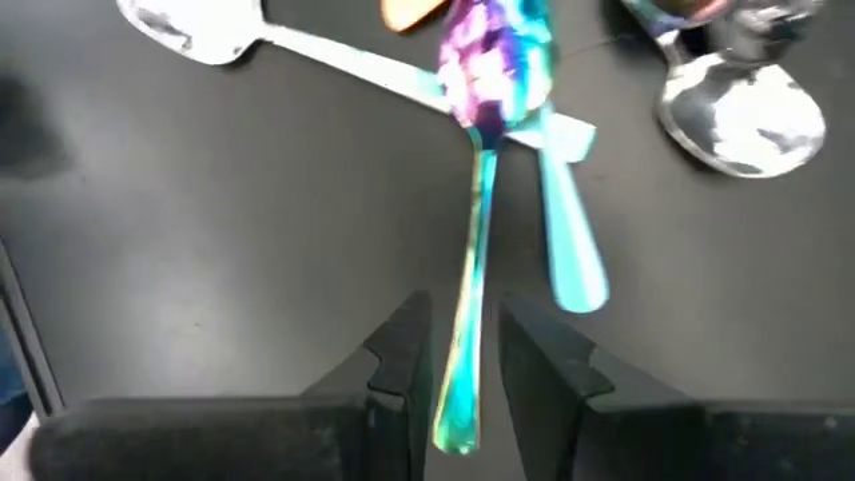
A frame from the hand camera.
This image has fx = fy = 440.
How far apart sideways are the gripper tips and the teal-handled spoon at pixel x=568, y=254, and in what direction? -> 0.043m right
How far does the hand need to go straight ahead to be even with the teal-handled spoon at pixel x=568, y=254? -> 0.055m
